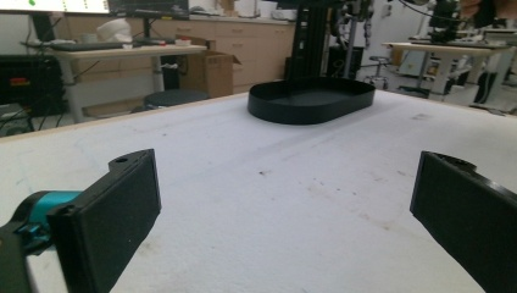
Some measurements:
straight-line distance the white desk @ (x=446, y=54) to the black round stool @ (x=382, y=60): 2427 mm
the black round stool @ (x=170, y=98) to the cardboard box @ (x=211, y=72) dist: 1106 mm
